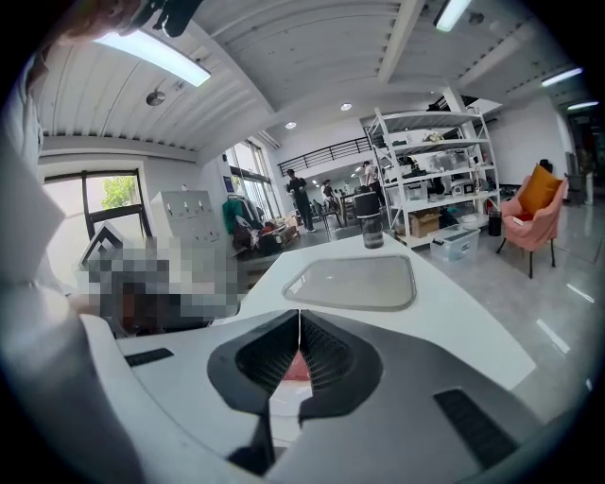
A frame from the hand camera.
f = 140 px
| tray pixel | (353, 282) |
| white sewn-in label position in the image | no white sewn-in label in this image |
